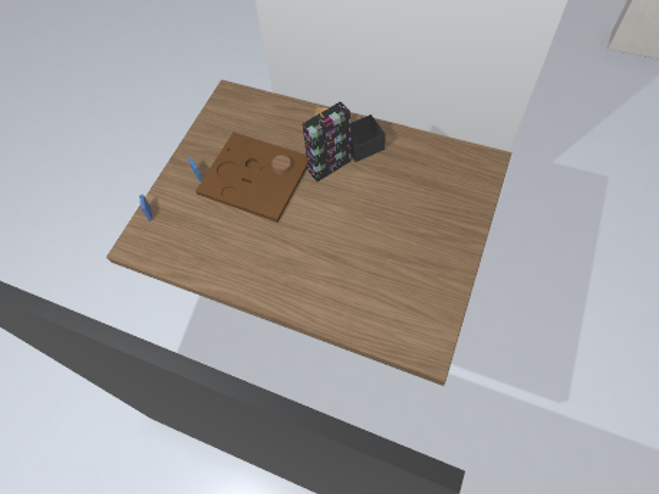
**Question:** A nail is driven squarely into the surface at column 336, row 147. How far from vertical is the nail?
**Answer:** Approximately 90°

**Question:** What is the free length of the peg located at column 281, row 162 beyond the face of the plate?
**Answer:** Approximately 0.6 inches

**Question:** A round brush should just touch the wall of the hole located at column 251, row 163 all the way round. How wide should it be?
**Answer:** Approximately 1.2 inches

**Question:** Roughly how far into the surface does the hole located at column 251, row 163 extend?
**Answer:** Approximately 0.5 inches

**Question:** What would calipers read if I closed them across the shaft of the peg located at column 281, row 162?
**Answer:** Approximately 1.7 inches

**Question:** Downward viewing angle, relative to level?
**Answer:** Approximately 61°

